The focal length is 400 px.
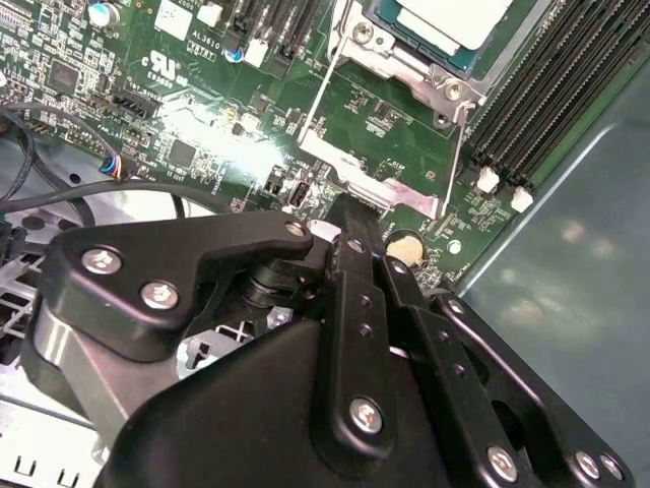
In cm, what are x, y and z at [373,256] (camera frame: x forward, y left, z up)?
(13.4, -1.7, -0.5)

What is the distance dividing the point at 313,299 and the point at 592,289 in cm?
13.8

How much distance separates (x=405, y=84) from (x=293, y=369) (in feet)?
0.481

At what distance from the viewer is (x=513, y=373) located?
0.337 feet

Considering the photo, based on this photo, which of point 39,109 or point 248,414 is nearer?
point 248,414

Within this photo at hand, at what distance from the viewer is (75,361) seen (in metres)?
0.067

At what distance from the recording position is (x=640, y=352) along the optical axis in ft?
0.645

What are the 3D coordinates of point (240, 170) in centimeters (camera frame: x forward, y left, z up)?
(19.9, 4.1, 3.5)

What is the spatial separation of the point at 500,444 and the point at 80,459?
187 mm

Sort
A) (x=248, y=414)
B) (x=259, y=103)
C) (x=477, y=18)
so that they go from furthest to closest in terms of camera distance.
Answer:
(x=259, y=103) > (x=477, y=18) > (x=248, y=414)

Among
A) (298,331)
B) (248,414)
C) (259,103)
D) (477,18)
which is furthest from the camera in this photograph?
(259,103)

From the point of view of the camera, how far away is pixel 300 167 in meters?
0.198

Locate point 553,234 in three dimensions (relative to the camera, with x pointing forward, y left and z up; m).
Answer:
(0.184, -0.106, 0.003)

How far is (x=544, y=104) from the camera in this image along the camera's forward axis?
7.16 inches

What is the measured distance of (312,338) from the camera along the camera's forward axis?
8.5 centimetres

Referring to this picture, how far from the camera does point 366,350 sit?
79mm

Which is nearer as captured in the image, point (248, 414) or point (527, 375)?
point (248, 414)

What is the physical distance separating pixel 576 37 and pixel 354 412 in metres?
0.185

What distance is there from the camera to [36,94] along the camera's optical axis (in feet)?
0.594

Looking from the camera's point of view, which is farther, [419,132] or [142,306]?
[419,132]

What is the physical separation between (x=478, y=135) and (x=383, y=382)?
0.490ft

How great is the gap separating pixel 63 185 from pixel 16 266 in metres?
0.047

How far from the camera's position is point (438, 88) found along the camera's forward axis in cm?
17.4
